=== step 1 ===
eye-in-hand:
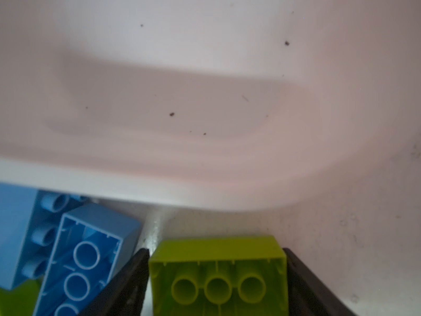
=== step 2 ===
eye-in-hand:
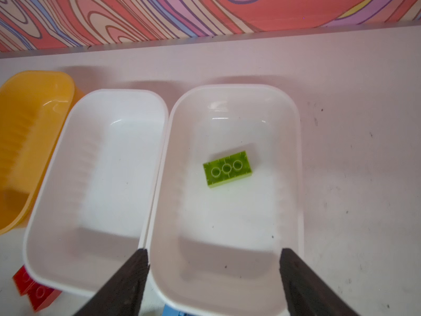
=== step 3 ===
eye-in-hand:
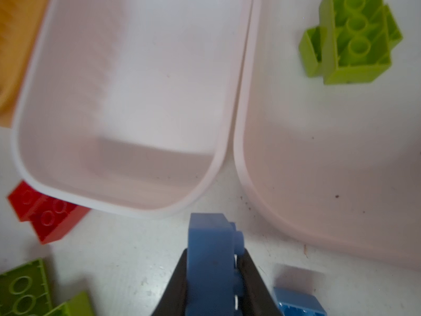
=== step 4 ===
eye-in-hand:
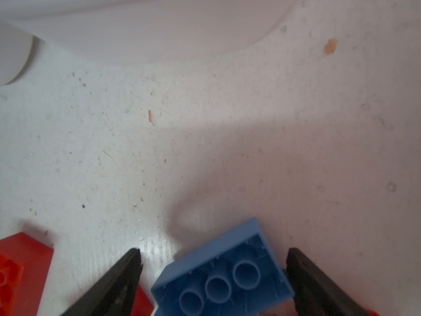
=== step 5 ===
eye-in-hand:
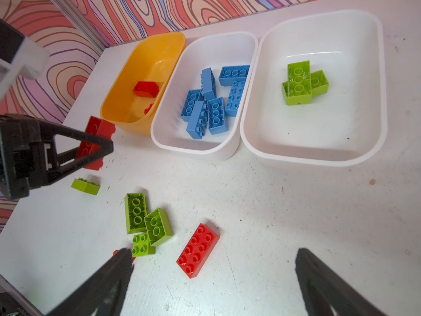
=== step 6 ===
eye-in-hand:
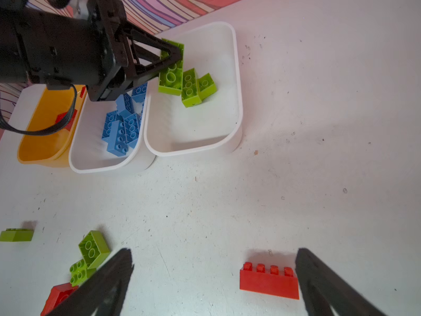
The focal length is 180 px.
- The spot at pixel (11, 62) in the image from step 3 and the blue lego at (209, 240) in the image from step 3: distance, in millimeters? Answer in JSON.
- {"estimate_mm": 342}
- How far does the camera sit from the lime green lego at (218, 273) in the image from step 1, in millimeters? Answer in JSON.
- {"estimate_mm": 80}
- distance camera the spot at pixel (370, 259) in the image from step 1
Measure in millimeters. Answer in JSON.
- {"estimate_mm": 100}
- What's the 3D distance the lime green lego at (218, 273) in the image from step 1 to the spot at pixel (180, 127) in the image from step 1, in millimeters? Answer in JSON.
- {"estimate_mm": 70}
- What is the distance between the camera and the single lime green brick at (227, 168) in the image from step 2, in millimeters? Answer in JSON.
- {"estimate_mm": 250}
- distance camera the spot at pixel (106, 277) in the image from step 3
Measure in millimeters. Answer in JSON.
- {"estimate_mm": 173}
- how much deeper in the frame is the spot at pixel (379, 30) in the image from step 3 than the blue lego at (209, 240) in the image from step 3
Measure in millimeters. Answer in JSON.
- {"estimate_mm": 41}
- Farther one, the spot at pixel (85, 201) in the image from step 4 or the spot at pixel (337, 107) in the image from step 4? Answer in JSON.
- {"estimate": "spot at pixel (85, 201) in the image from step 4"}
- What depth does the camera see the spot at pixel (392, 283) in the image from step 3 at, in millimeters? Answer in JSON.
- {"estimate_mm": 133}
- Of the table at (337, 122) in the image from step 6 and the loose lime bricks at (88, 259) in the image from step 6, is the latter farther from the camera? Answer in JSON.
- {"estimate": true}
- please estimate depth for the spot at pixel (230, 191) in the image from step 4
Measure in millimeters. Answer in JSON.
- {"estimate_mm": 107}
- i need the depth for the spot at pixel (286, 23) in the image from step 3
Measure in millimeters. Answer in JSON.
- {"estimate_mm": 170}
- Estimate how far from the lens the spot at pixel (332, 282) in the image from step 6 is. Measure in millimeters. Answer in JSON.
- {"estimate_mm": 68}
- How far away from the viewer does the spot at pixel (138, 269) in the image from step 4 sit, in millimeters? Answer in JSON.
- {"estimate_mm": 93}
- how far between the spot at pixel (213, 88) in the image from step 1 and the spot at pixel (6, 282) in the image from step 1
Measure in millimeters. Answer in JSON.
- {"estimate_mm": 135}
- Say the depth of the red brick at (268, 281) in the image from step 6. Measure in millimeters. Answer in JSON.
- {"estimate_mm": 202}
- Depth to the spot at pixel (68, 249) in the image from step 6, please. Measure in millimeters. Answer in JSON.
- {"estimate_mm": 346}
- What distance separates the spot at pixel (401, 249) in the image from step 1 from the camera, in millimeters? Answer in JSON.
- {"estimate_mm": 99}
